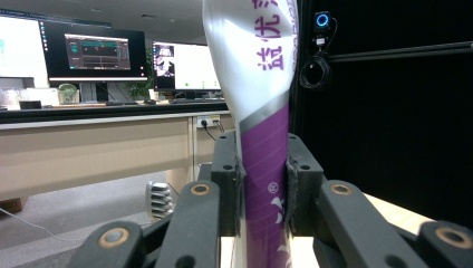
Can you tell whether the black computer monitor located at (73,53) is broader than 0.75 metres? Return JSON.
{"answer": false}
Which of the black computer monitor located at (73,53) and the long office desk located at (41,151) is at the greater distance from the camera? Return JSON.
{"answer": "black computer monitor"}
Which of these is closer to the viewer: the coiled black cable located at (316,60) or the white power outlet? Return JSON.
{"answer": "coiled black cable"}
